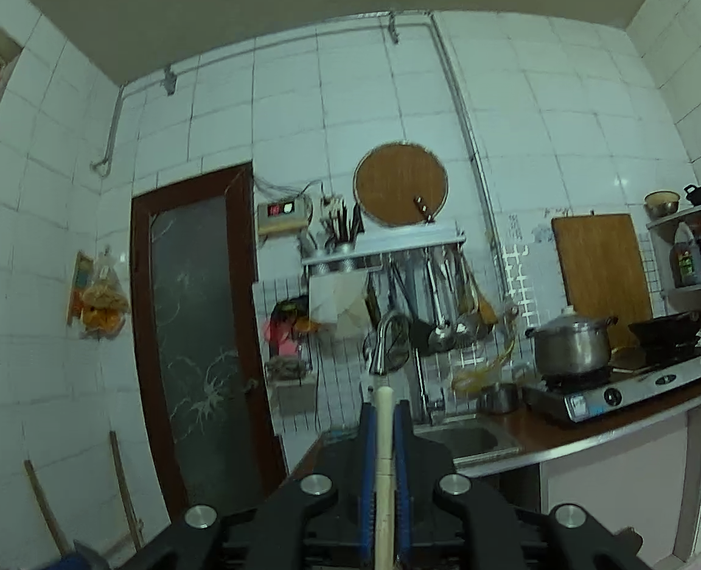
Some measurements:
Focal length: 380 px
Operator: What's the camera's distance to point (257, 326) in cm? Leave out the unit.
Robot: 142
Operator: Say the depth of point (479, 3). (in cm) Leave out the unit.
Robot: 150
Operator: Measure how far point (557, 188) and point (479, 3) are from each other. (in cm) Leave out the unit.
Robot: 113
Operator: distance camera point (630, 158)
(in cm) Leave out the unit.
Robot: 138
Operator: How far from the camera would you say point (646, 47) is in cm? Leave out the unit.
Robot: 138
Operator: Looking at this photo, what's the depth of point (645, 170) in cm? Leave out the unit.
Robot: 136
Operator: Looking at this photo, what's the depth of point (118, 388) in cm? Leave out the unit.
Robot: 146
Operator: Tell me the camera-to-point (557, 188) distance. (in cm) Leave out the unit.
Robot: 139
